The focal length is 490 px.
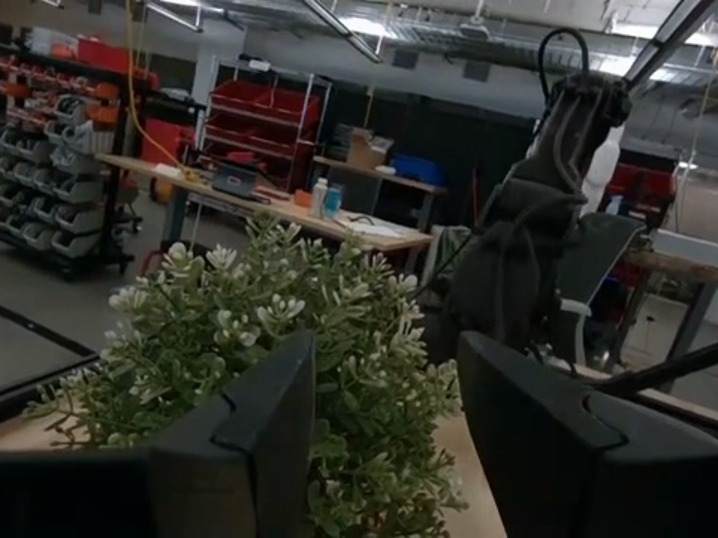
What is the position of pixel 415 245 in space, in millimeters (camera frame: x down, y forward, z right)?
(-126, 2655, 301)

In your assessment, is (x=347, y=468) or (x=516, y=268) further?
(x=516, y=268)

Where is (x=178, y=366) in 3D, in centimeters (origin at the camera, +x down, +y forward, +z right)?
(3.8, 18.7, -7.1)

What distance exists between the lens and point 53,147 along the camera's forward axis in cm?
331.7

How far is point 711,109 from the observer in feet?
14.13

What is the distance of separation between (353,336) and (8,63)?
4.24 metres

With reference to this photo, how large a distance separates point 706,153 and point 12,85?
5.62 metres

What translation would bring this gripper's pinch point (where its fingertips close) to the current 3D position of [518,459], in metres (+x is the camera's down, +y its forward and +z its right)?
(0.011, -0.030, 0.020)

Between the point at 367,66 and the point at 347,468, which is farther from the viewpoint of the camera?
the point at 367,66

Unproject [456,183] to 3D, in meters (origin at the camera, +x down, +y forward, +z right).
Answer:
(-0.828, 4.705, 0.936)

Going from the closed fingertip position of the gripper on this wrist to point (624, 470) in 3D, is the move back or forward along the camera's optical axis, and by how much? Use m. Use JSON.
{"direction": "back", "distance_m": 0.055}

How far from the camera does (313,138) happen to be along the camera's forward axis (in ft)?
16.65

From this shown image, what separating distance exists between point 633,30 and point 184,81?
4255 mm

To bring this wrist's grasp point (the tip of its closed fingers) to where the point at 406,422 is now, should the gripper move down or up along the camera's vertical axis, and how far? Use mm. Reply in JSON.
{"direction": "down", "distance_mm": 47}

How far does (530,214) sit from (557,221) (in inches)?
0.94

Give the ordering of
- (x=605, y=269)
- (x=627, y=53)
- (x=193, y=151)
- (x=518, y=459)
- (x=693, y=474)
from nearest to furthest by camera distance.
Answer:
(x=693, y=474)
(x=518, y=459)
(x=605, y=269)
(x=193, y=151)
(x=627, y=53)

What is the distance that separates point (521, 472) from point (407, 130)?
4921mm

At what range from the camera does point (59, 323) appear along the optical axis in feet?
8.73

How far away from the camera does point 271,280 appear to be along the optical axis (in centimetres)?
20.3

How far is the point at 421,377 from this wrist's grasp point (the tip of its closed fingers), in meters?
0.12

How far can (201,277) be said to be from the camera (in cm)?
19.7

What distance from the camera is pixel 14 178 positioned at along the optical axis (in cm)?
339.4

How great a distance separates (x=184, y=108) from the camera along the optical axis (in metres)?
3.49

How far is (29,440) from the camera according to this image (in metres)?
0.36

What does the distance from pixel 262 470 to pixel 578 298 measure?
2121 millimetres

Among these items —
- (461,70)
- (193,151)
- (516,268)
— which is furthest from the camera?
(461,70)

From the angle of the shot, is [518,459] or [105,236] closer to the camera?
[518,459]
